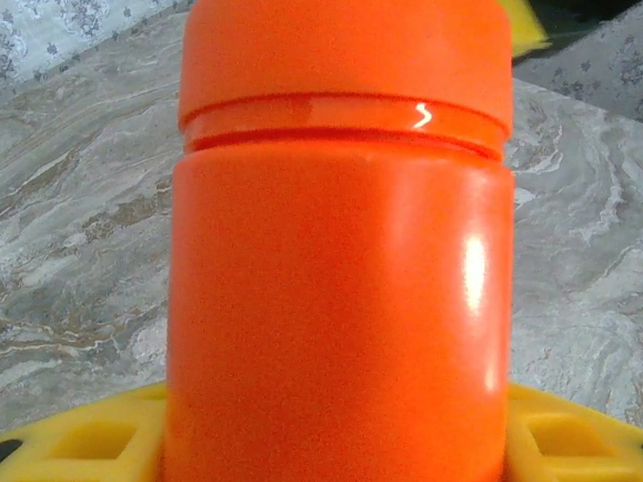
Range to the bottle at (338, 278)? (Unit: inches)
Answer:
around 2.0 in
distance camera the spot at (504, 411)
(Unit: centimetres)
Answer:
around 6.3 cm
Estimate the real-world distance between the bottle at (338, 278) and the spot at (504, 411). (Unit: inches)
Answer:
around 1.4 in
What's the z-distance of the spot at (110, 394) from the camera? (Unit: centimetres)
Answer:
around 27.5 cm
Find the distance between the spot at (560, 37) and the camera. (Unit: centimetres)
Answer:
around 12.1 cm
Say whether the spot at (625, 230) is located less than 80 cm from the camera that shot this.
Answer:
yes
